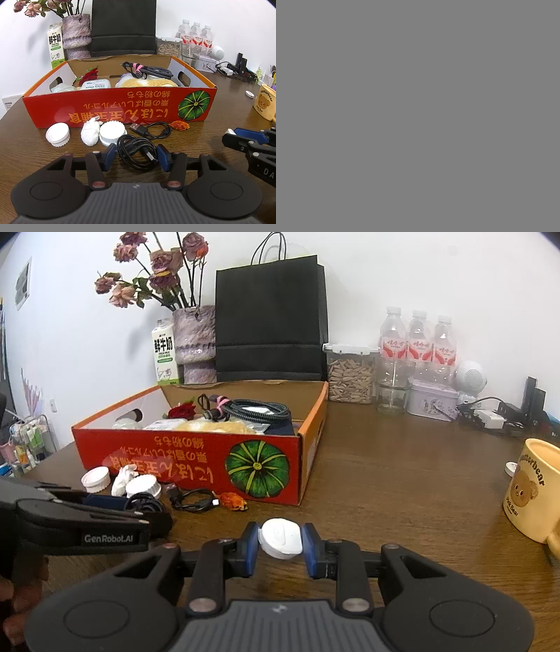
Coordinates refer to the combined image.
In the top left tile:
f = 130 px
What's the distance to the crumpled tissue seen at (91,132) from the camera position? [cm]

17.0

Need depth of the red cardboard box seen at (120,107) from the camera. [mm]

182

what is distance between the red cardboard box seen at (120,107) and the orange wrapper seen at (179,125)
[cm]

9.7

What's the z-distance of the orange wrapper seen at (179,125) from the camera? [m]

0.200

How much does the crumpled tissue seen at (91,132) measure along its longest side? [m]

0.042

